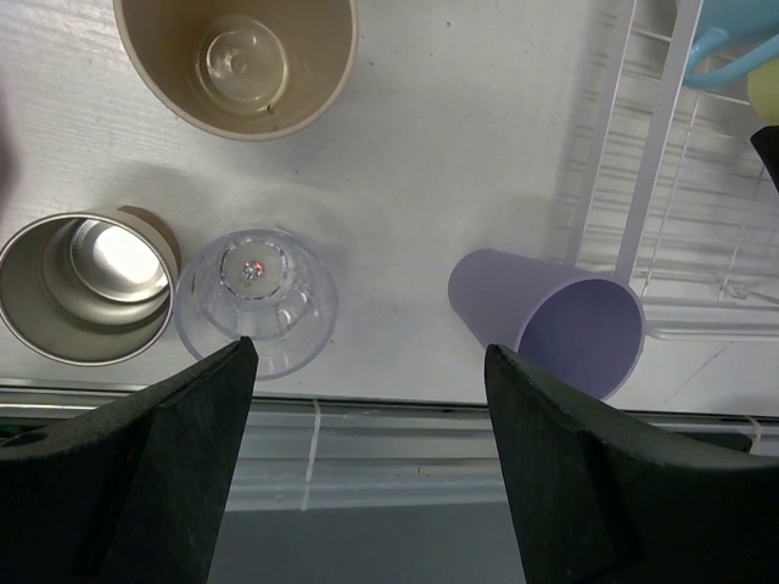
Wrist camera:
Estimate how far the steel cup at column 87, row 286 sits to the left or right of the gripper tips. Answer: Left 7.4 inches.
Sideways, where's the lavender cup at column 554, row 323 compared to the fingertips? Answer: Right 4.8 inches.
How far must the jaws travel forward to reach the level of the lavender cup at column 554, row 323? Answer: 4.7 inches.
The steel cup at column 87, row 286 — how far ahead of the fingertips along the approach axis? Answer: 4.4 inches.
